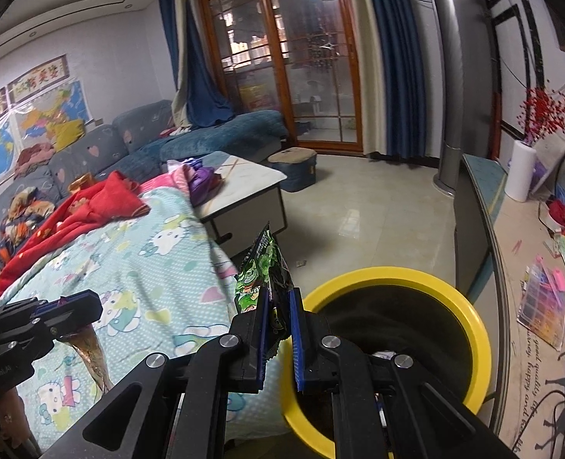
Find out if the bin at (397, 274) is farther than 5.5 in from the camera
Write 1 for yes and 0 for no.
1

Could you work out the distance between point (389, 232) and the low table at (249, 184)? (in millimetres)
758 mm

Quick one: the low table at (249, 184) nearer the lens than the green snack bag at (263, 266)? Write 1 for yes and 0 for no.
0

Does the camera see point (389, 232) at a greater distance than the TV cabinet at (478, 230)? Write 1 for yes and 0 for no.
1

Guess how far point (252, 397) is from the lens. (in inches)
6.6 in

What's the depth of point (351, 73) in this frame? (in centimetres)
171.8 cm

